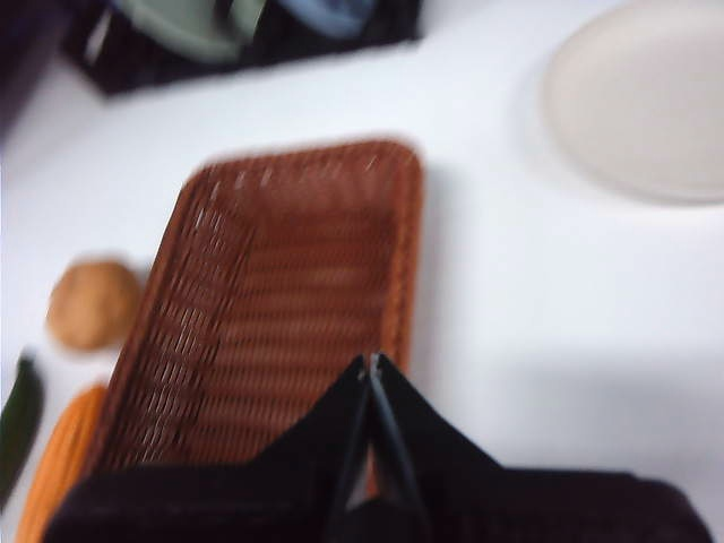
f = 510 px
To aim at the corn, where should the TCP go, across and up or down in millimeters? left 194 and down 147
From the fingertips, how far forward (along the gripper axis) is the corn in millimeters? 149
